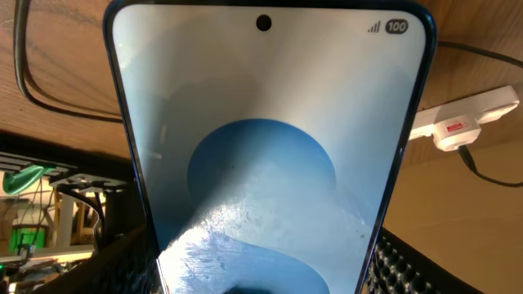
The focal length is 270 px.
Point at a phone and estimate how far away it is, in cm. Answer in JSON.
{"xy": [270, 86], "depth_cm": 6.3}
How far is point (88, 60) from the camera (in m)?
0.190
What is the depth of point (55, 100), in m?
0.229
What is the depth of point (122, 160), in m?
0.373
